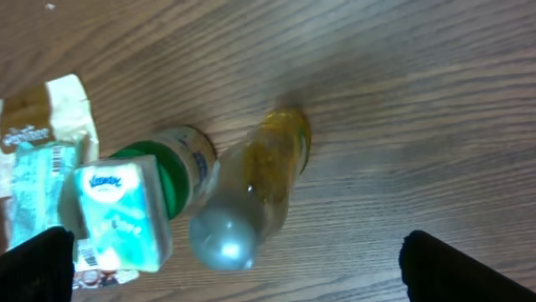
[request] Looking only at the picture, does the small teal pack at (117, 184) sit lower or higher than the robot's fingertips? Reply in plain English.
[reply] In the picture, the small teal pack at (117, 184) appears higher than the robot's fingertips.
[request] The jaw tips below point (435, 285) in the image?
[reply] No.
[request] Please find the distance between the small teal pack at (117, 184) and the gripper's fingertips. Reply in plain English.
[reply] The gap is 15.0 cm.
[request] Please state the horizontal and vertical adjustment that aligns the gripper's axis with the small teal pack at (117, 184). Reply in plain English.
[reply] Shift 8.4 cm to the left and 5.7 cm down.
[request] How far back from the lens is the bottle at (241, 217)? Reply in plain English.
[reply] Approximately 14.2 cm.
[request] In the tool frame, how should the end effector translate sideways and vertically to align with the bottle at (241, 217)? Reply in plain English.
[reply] The sideways and vertical offset from the gripper's axis to the bottle at (241, 217) is 0.2 cm to the left and 2.4 cm down.
